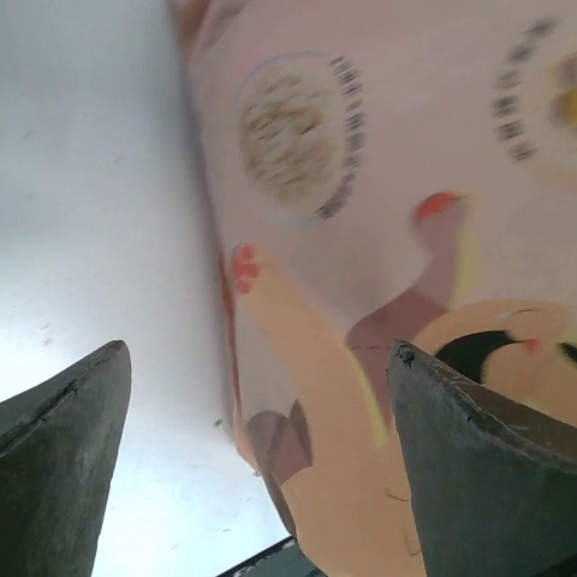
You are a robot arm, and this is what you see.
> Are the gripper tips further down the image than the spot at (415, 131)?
yes
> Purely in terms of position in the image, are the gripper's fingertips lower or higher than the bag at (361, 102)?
lower
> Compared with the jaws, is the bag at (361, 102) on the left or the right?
right
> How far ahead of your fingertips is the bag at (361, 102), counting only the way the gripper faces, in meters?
0.059
